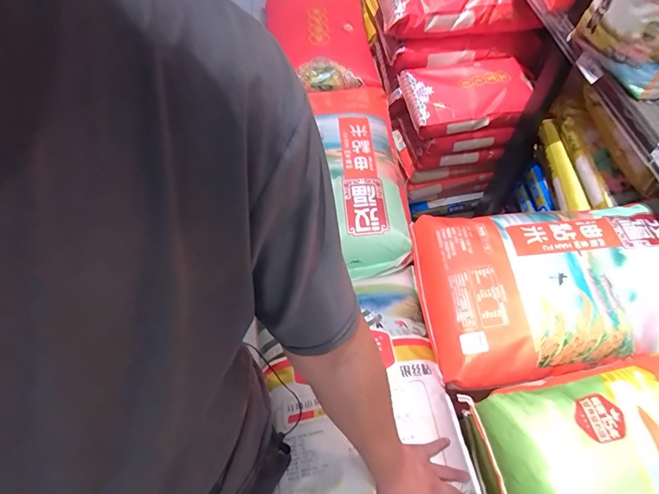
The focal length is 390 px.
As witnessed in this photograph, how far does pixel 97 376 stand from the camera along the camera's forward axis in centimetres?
23.2

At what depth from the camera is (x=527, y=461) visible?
20.22 inches

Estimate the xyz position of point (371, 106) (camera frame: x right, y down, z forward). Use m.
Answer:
(0.126, -0.407, 1.139)

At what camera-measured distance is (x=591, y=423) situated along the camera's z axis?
51.3cm

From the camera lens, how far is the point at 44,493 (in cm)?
26.4

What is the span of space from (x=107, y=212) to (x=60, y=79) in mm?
60

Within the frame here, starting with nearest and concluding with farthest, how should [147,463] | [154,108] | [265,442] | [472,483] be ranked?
[154,108] < [147,463] < [265,442] < [472,483]

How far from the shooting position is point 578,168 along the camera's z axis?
1.081 metres

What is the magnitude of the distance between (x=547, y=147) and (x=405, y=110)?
1.739 feet

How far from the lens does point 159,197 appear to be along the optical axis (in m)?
0.215

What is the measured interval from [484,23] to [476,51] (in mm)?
124

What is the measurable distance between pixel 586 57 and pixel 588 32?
5.4cm

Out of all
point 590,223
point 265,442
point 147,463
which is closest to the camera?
point 147,463

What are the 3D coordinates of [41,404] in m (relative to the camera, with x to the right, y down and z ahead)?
(-0.148, 0.082, 0.220)

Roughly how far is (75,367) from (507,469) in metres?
0.552

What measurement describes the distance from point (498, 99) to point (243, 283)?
1262mm

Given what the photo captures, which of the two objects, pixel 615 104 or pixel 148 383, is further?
pixel 615 104

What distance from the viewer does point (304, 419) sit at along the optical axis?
0.679m

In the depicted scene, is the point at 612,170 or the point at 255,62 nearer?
the point at 255,62

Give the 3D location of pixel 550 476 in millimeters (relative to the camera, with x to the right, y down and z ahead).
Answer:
(294, 306, 499)

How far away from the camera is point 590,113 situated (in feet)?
3.328

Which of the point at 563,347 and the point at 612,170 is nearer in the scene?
the point at 563,347

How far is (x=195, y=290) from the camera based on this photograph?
0.252 metres
